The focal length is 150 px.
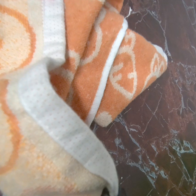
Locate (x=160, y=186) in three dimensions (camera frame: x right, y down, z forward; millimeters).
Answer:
(80, 106, 187)

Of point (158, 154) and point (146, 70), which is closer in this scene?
point (146, 70)

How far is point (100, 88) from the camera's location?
13.8 centimetres

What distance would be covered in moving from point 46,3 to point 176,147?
0.221 metres

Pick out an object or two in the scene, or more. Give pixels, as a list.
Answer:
- white hem (64, 120)

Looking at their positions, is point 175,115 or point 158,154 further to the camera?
point 175,115

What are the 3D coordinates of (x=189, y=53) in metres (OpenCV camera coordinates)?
(0.167, -0.076, 0.273)

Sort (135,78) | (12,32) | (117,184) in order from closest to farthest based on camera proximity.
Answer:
(117,184) → (12,32) → (135,78)

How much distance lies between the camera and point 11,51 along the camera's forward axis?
115mm

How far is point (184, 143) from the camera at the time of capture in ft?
0.742

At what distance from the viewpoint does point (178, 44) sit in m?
0.257

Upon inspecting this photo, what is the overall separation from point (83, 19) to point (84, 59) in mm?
28

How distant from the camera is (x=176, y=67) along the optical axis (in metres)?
0.244

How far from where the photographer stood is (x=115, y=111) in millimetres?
147

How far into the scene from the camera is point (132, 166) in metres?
0.171

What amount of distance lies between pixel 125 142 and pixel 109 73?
76 millimetres

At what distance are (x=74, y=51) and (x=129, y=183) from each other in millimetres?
139

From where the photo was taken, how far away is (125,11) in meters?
0.205
